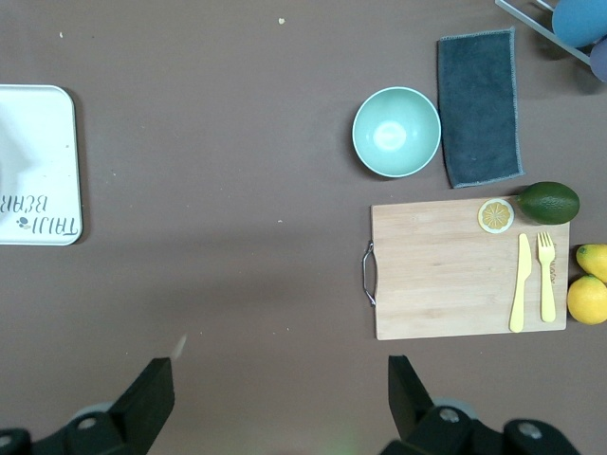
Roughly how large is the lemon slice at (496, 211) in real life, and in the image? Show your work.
Actual size ≈ 5.9 cm
Edge pixels: (496, 198), (496, 233)
Apparent size = 233 - 198 = 35 px
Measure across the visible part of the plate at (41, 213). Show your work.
Actual size ≈ 26.6 cm
Edge pixels: (40, 85), (40, 245)
Apparent size = 245 - 85 = 160 px
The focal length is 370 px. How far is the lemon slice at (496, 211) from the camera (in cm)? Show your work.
Depth = focal length · actual size / apparent size = 370 · 5.9 / 35 = 62.4 cm
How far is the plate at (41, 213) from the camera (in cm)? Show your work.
Depth = focal length · actual size / apparent size = 370 · 26.6 / 160 = 61.5 cm
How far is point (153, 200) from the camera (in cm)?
62.3
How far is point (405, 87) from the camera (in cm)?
59.4
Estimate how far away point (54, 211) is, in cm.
62.3
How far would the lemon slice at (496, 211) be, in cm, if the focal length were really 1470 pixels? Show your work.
Depth = focal length · actual size / apparent size = 1470 · 5.9 / 35 = 247.8 cm
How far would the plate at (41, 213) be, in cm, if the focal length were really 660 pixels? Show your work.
Depth = focal length · actual size / apparent size = 660 · 26.6 / 160 = 109.7 cm
